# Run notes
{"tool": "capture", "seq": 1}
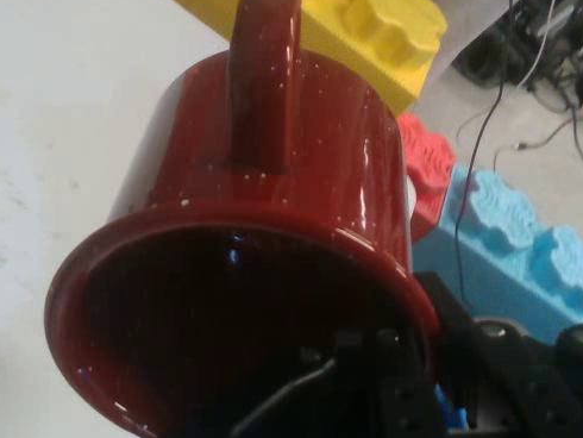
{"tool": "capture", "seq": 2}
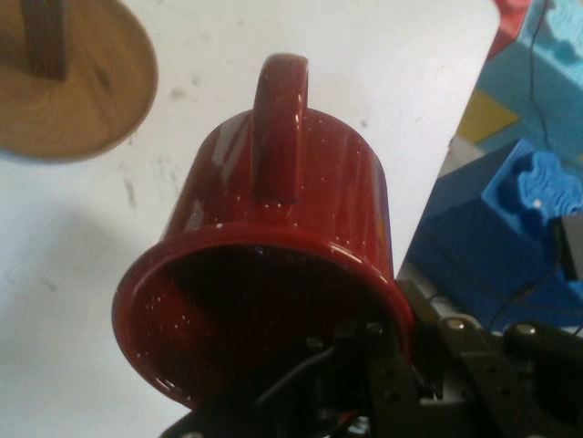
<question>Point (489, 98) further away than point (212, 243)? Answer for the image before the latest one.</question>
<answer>Yes</answer>
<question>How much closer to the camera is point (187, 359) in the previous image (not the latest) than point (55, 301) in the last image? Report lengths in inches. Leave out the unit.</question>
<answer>6.6</answer>
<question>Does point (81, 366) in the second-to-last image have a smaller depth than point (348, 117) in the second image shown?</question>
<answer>Yes</answer>
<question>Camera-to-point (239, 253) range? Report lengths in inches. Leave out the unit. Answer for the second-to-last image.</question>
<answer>8.6</answer>
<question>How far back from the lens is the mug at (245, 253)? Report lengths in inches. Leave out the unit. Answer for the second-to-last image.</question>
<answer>8.6</answer>
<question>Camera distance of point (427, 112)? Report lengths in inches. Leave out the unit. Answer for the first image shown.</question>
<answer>69.2</answer>
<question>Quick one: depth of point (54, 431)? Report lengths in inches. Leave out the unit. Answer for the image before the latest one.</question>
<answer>14.6</answer>
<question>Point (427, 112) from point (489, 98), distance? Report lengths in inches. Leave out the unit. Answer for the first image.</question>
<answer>11.5</answer>
